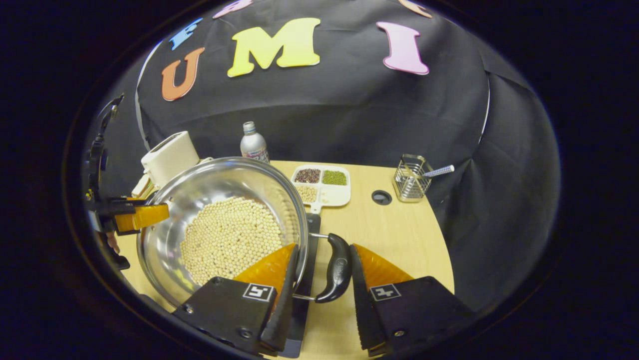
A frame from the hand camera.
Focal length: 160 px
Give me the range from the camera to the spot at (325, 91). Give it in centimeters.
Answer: 44.9
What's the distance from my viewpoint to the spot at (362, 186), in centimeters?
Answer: 42.3
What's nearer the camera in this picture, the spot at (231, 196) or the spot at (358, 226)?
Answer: spot at (231, 196)
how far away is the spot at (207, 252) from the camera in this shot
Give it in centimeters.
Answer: 16.7
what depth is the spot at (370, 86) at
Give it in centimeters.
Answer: 41.7
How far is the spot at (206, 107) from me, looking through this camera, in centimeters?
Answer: 46.4
